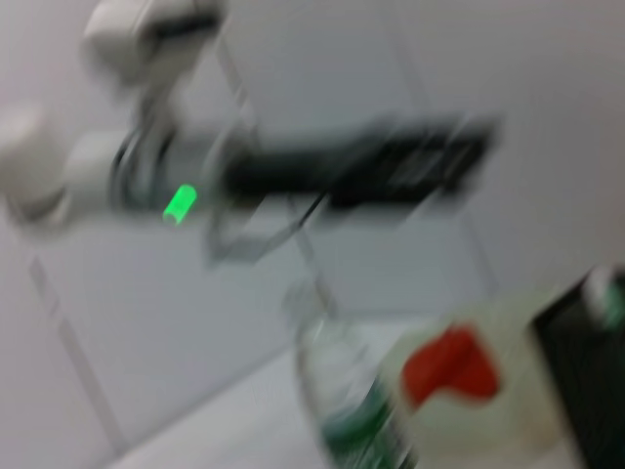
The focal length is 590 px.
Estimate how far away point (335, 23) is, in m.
0.755
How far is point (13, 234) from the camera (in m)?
0.865
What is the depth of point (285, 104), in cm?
92.6
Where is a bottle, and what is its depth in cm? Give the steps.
Location: (346, 403)
Endpoints: (303, 398), (375, 368)
Size in the image = sqrt((375 - 303)^2 + (398 - 368)^2) = 78 px
Physical size ≈ 5.7 cm
Distance = focal length * physical size / size in the image = 590 * 5.7 / 78 = 43.1 cm
